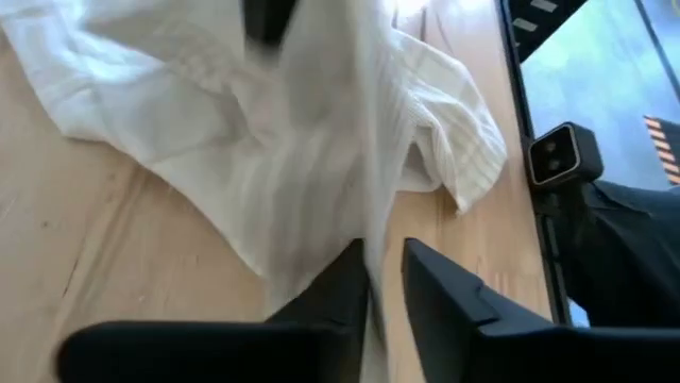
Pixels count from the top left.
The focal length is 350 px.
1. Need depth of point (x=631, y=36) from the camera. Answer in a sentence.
It's about 186.5 cm away.
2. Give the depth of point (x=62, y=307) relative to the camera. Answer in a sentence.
The camera is 17.5 cm from point (x=62, y=307).
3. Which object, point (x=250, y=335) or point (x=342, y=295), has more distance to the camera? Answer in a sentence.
Point (x=342, y=295) is farther.
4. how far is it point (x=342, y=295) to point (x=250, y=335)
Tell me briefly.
3.4 cm
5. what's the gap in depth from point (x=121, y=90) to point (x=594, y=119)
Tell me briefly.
Roughly 122.9 cm farther from the camera.
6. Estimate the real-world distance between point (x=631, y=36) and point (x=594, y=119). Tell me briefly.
Approximately 85.2 cm.
